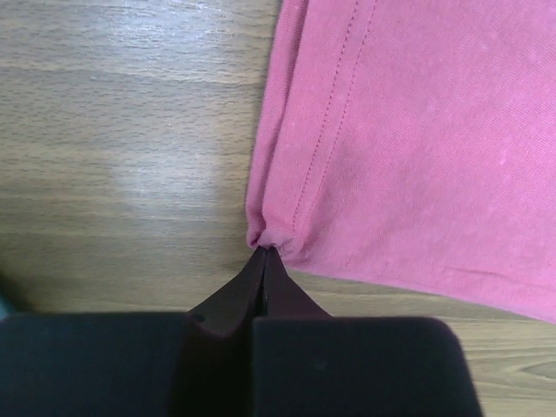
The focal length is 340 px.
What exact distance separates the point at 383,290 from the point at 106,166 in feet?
0.443

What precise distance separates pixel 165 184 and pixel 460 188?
0.402 ft

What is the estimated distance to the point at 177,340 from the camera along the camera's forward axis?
34mm

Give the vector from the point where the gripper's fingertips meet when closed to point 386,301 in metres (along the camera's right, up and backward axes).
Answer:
(0.059, -0.025, -0.018)

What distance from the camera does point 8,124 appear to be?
126mm

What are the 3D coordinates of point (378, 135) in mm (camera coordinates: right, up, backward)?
(38, 30, -133)

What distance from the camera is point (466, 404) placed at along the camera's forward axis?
29 millimetres

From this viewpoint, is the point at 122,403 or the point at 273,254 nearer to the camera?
the point at 122,403

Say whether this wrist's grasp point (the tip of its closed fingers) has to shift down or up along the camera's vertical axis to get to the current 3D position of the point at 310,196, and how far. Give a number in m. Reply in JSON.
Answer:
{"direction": "up", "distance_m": 0.025}

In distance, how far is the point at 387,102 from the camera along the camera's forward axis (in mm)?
128

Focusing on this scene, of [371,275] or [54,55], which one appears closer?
[54,55]

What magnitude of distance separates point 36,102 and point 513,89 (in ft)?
0.579

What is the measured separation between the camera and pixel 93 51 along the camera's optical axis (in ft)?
0.382

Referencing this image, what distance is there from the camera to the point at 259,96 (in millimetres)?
124

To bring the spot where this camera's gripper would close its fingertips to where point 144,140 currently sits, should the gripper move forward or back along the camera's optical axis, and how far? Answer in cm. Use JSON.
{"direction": "back", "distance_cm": 1.9}

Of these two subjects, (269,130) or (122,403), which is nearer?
(122,403)

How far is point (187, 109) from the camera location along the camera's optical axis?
0.412 ft

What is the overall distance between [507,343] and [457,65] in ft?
0.492

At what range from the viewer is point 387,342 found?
1.25 inches

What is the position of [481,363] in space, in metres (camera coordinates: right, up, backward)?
(0.113, -0.084, -0.188)

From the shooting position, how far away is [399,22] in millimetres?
116

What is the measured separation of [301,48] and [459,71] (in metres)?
0.058

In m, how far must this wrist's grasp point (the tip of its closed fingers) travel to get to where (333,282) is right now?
0.037

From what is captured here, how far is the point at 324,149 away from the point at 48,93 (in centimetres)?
10.4

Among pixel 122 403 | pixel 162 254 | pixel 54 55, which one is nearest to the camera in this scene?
pixel 122 403

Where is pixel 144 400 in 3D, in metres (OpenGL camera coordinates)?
(-0.012, -0.016, -0.029)

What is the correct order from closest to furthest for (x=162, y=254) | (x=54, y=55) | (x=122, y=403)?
(x=122, y=403) < (x=54, y=55) < (x=162, y=254)
